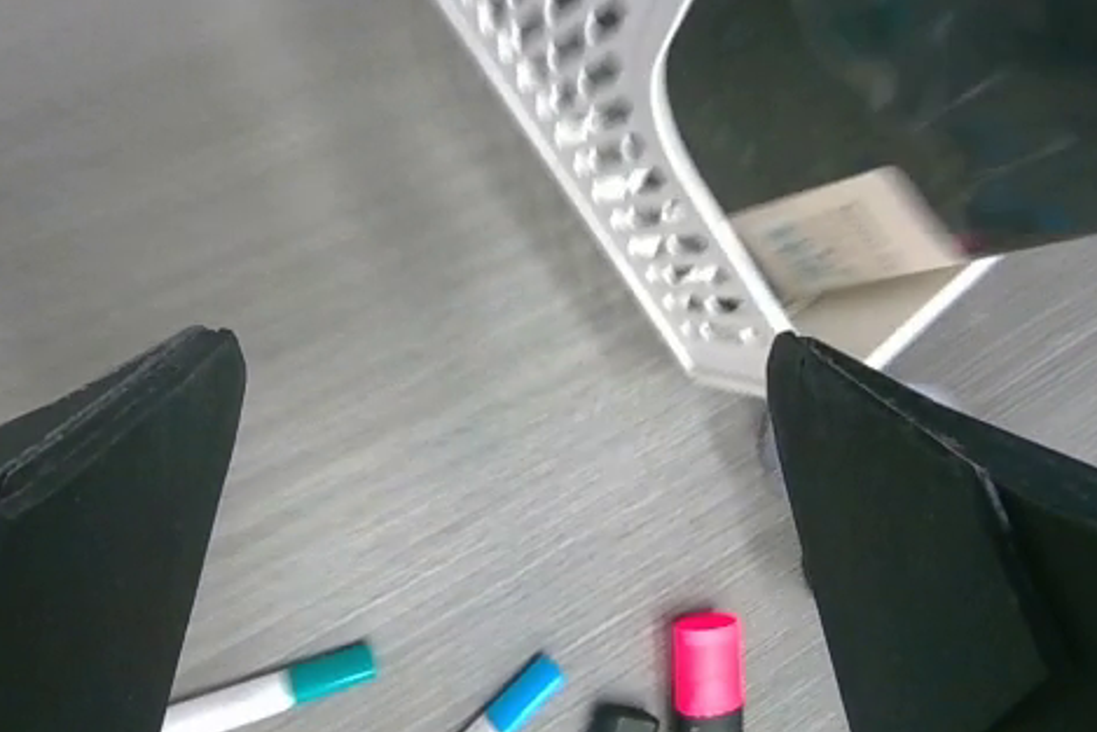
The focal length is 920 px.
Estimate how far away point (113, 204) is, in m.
0.305
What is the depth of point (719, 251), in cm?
27.5
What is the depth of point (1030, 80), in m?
0.221
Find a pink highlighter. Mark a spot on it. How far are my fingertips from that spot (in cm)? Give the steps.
Where the fingertips would meet: pixel (503, 351), depth ≈ 14.9 cm
Pink highlighter: pixel (705, 641), depth ≈ 34.4 cm
Ahead = object depth - fingertip depth = 34.4 - 14.9 = 19.5 cm
Right of the fingertips ≈ 7.2 cm
Down from the fingertips ≈ 13.4 cm
Total distance = √(ahead² + right² + down²) = √(19.5² + 7.2² + 13.4²) = 24.7 cm
